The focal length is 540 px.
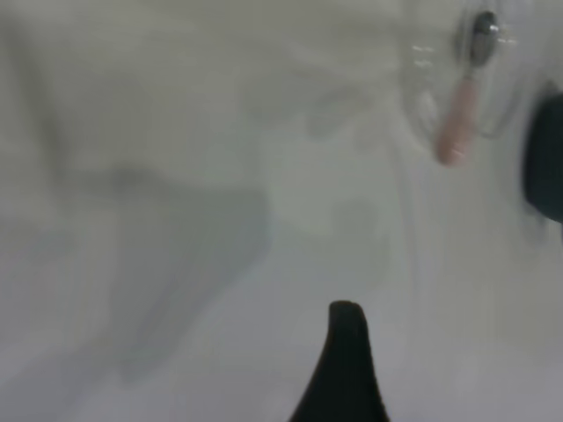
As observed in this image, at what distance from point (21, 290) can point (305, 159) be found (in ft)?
0.342

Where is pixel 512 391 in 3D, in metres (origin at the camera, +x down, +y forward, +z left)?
(0.145, 0.452, -0.187)

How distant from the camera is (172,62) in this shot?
145 mm

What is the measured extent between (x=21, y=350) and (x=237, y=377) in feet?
0.258

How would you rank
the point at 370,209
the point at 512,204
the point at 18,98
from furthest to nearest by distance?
the point at 512,204
the point at 370,209
the point at 18,98

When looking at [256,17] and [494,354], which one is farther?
[494,354]

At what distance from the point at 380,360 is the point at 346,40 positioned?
15.2 centimetres

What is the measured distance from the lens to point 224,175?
166 millimetres

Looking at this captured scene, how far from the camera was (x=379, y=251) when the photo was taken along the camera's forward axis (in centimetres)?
24.6

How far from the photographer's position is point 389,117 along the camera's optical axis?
9.13 inches

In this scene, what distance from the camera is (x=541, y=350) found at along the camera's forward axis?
1.638ft

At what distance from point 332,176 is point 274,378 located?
0.080m

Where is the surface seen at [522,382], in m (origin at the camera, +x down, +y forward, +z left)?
(0.144, 0.471, -0.204)

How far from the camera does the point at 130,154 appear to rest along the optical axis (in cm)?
14.0

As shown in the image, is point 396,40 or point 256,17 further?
point 396,40

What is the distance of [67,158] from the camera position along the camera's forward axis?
0.417ft

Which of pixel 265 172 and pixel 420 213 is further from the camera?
pixel 420 213

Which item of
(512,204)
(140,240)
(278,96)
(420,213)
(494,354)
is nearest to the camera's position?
(140,240)

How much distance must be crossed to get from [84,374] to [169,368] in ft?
0.092

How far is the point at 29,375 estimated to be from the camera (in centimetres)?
12.9

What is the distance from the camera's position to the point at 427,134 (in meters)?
0.259

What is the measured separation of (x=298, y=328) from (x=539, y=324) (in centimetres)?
34.9

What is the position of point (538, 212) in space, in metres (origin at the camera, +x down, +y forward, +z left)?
(-0.004, 0.406, -0.188)
